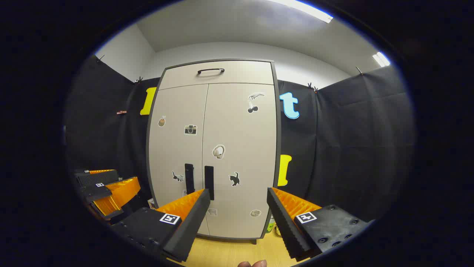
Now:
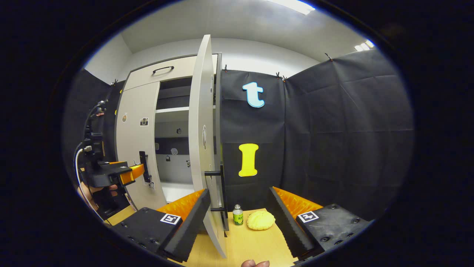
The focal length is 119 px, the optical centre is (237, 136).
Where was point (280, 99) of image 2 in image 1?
[312, 111]
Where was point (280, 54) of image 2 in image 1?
[310, 63]
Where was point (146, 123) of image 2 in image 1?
[193, 131]
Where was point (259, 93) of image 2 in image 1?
[294, 104]
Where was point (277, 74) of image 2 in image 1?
[309, 85]
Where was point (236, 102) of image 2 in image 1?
hidden
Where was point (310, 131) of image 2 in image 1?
[340, 145]
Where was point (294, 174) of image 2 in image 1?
[320, 185]
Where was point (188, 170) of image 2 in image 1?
hidden
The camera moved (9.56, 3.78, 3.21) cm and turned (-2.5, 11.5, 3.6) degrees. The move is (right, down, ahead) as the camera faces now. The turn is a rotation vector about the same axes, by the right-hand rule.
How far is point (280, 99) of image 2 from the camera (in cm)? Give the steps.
In image 1: (312, 111)
Lens distortion: too large to triangulate
Depth by eye ≈ 96.1 cm
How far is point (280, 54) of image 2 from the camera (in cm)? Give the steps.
In image 1: (310, 63)
Lens distortion: too large to triangulate
Depth by eye ≈ 123.4 cm
